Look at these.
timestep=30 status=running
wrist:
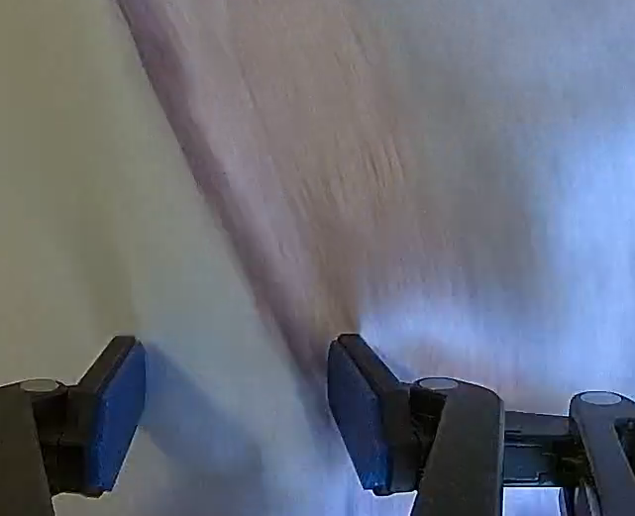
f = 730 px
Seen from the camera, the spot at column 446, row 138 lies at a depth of 16 cm.
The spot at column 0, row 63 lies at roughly 20 cm from the camera.
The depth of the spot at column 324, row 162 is 17 cm.
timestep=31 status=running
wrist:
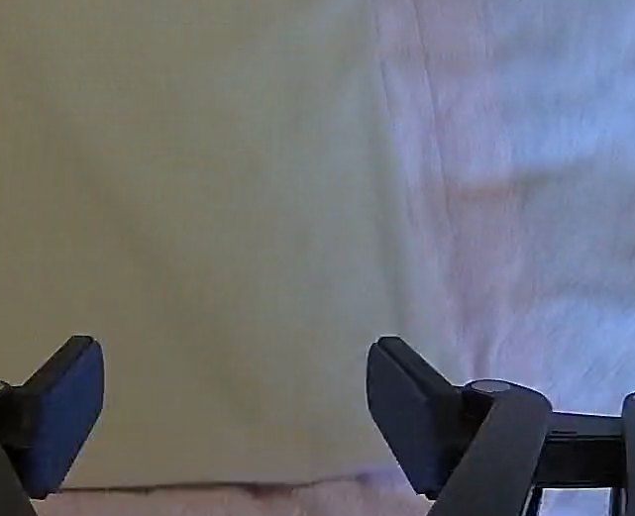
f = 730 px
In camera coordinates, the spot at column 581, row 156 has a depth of 35 cm.
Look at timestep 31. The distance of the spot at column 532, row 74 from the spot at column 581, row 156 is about 5 cm.
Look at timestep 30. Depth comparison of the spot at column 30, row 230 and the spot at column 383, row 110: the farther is the spot at column 30, row 230.
